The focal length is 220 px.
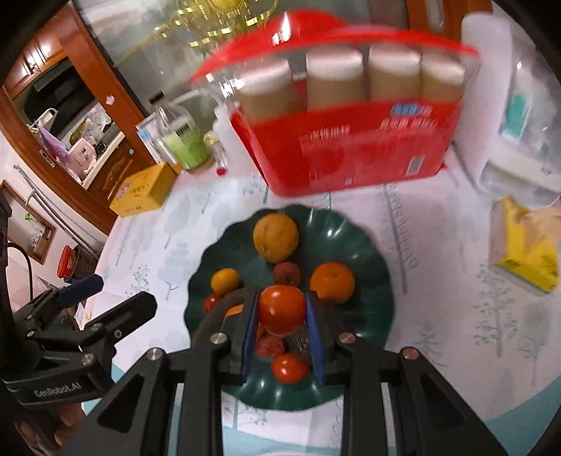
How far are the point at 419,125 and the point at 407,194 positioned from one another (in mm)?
111

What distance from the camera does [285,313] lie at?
0.109 meters

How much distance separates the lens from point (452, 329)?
16.6 centimetres

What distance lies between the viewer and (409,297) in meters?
0.201

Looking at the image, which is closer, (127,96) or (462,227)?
(462,227)

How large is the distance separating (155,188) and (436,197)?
1.665ft

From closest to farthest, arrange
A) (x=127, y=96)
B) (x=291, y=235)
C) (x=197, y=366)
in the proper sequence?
(x=197, y=366), (x=291, y=235), (x=127, y=96)

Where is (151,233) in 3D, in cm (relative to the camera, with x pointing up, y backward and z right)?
(1.6, -37.0, -25.9)

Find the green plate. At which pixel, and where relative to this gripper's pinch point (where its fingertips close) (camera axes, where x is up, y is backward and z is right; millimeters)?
(371, 277), offset (-1, -78, 93)

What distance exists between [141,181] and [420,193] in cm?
54.5

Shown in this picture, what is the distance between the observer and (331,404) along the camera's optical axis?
16.9 cm

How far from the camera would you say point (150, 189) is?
369 mm

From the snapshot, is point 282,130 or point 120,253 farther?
point 120,253

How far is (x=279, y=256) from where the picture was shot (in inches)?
9.35

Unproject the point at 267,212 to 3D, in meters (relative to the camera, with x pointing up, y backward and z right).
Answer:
(0.037, -0.275, -0.019)

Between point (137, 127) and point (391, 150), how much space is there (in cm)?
53.2

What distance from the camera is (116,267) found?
0.360 m

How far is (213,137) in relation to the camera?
355 mm
